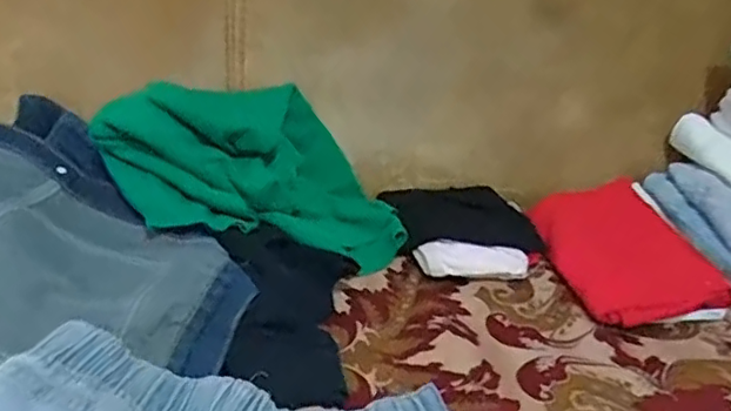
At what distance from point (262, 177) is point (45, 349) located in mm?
294

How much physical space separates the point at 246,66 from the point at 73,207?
10.15 inches

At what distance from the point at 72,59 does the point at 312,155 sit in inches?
11.30

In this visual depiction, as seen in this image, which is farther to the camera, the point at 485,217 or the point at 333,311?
the point at 485,217

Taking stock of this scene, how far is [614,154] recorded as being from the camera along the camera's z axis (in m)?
0.87

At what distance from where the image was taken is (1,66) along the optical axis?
76.4 centimetres

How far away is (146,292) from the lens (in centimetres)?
56.8

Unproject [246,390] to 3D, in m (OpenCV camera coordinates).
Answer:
(-0.085, 0.132, 0.491)

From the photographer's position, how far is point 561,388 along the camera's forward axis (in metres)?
0.60

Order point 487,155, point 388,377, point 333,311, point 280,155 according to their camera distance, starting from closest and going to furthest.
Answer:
point 388,377, point 333,311, point 280,155, point 487,155

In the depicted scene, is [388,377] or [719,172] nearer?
[388,377]

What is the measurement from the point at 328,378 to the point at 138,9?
1.525 feet

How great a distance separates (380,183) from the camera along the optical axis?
84.7 cm

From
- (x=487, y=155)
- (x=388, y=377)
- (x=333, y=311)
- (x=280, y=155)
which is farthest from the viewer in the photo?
(x=487, y=155)

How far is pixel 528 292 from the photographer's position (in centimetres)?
71.5

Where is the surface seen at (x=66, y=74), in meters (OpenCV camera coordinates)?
(-0.334, -0.146, 0.768)

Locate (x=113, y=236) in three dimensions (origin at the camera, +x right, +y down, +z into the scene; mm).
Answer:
(-234, 29, 640)

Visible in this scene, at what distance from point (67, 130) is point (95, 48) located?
111 mm

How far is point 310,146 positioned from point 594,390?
1.257 feet

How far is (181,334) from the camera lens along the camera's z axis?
21.42 inches

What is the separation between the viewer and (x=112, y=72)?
0.78 metres

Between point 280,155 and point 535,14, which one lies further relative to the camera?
point 535,14

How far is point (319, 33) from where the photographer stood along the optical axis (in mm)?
1081
